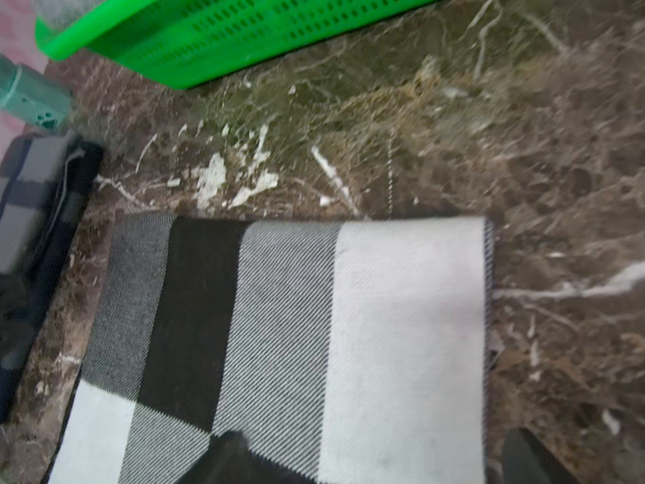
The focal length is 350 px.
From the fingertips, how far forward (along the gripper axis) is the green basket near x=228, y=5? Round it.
about 20 cm
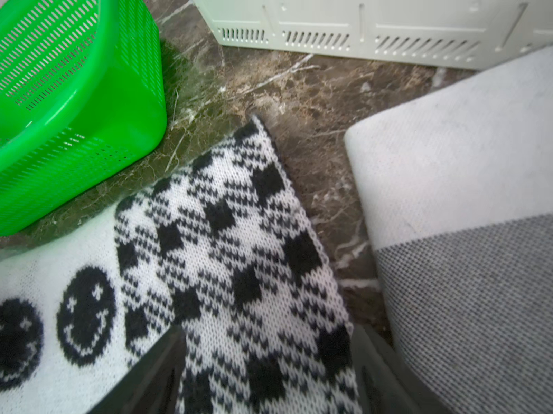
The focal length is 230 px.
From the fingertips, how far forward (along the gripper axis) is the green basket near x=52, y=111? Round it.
about 10 cm
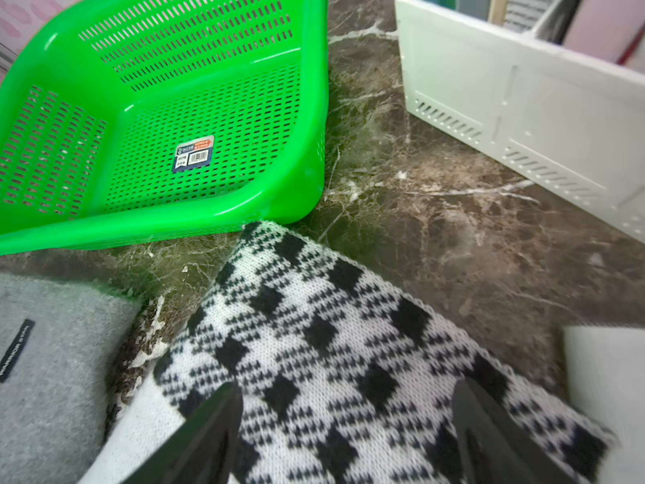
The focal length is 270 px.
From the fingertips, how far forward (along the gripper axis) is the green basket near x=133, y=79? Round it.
about 33 cm
